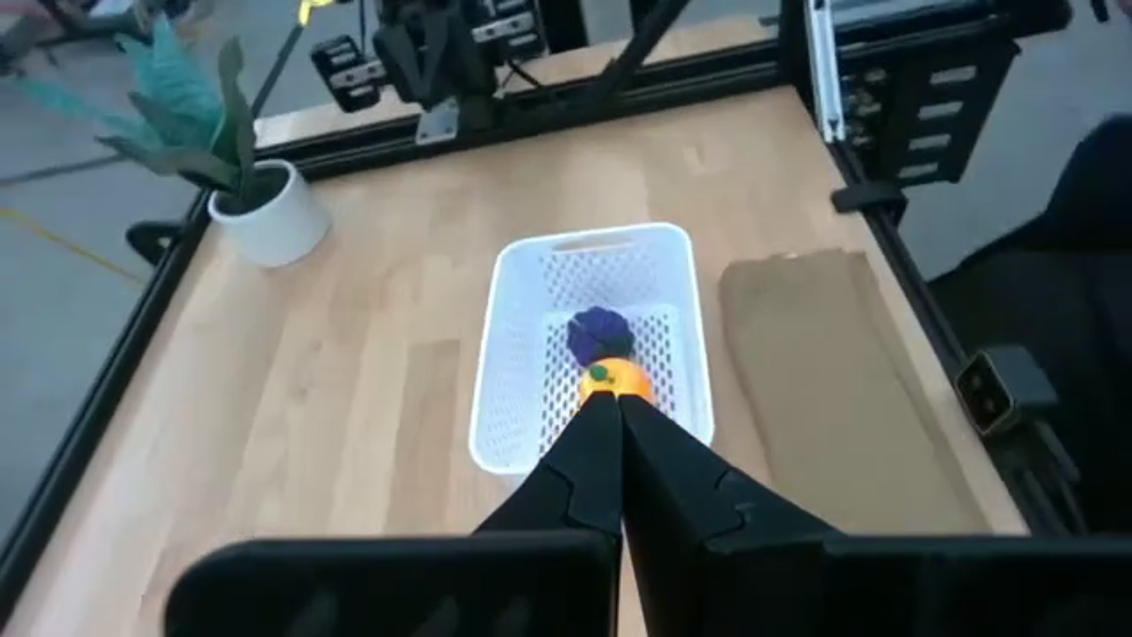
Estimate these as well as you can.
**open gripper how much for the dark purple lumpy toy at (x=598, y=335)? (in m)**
0.048m

